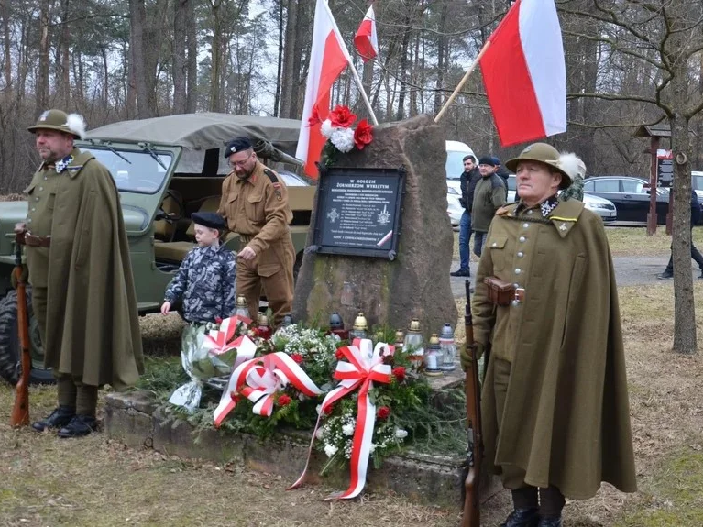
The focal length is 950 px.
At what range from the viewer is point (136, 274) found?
7.51 m

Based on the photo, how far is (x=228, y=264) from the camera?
6.20 meters

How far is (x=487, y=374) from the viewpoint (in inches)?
164

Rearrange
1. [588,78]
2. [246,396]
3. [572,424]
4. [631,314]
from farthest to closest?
[588,78], [631,314], [246,396], [572,424]

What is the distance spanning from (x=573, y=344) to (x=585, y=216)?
529mm

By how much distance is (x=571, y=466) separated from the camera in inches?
150

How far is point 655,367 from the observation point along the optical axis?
7.45m

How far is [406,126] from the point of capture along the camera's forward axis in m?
5.89

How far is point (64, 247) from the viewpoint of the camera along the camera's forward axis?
18.5 ft

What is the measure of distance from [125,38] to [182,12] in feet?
36.8

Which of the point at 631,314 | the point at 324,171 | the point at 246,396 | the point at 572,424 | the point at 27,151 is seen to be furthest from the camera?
the point at 27,151

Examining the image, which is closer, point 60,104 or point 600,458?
point 600,458

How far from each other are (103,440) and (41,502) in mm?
973

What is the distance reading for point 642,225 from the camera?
24.5 meters

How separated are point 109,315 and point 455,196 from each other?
1659cm

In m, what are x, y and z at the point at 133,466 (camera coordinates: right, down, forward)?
(-1.19, 1.11, 5.23)

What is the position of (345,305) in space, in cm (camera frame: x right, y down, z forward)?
(-4, 27, 602)

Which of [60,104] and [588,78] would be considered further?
[60,104]

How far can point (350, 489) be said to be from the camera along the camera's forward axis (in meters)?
4.65

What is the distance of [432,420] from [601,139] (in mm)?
32239

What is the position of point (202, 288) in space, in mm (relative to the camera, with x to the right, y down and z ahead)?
(-964, 160, 6169)

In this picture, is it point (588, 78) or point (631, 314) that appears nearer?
point (631, 314)

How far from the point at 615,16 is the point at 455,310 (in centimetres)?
287
